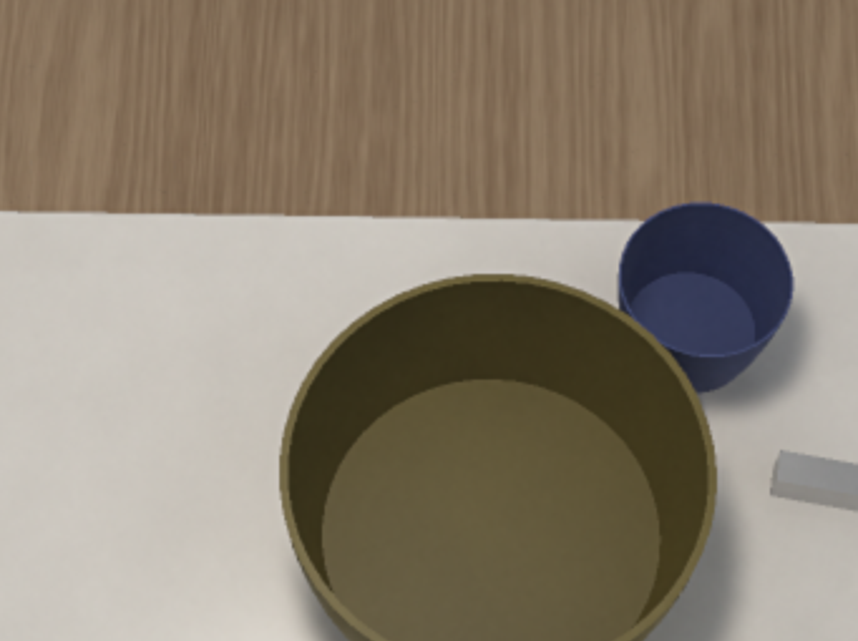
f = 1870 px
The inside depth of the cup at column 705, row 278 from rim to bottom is 5.3 cm.
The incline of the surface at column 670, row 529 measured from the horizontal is 77 degrees.
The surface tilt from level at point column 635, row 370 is 84 degrees.
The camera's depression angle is 63 degrees.
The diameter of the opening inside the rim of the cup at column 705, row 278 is 7.7 cm.
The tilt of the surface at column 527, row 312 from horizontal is 85 degrees.
